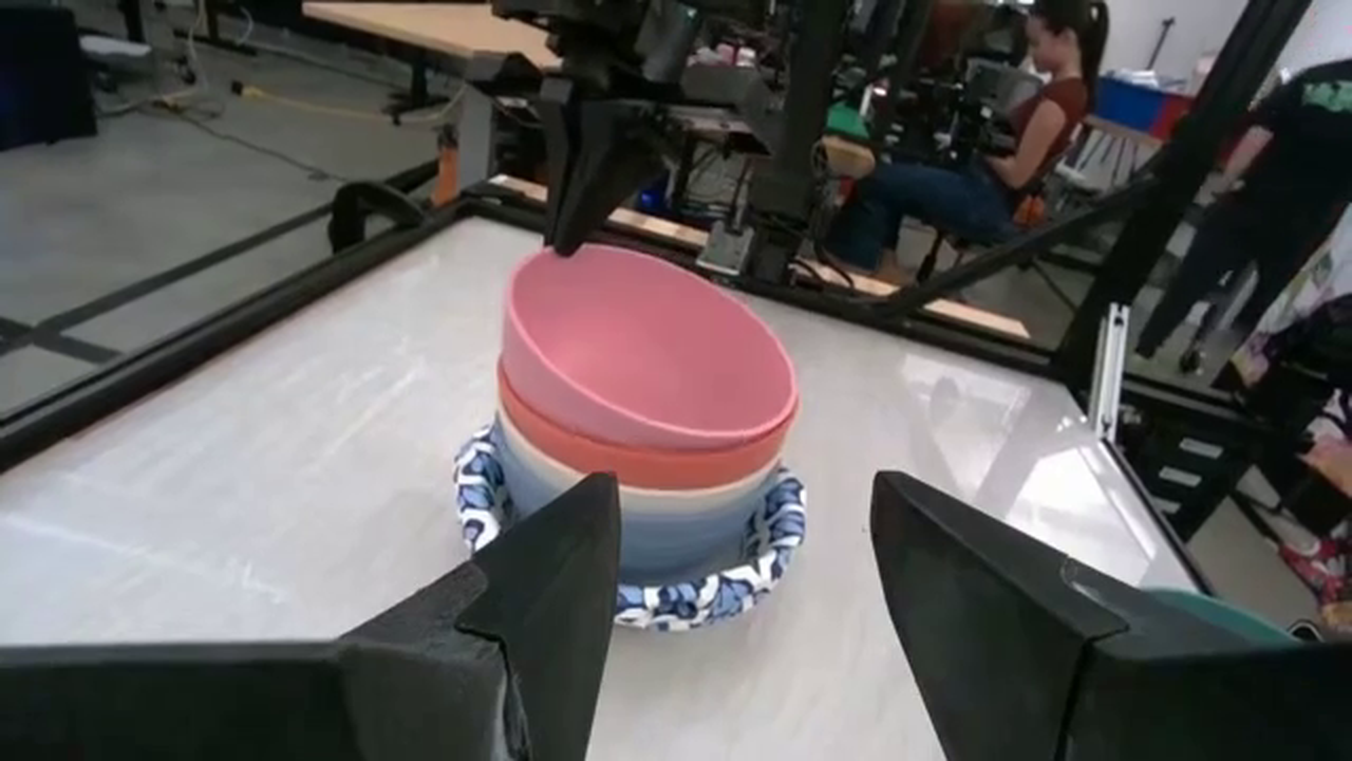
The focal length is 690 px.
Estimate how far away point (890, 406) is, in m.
0.643
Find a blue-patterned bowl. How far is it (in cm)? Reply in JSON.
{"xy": [683, 605], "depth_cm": 30.2}
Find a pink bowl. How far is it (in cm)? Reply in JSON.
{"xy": [645, 360], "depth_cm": 37.2}
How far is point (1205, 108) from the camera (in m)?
0.621
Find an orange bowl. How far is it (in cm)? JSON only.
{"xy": [655, 468], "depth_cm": 28.3}
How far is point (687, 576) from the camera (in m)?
0.320
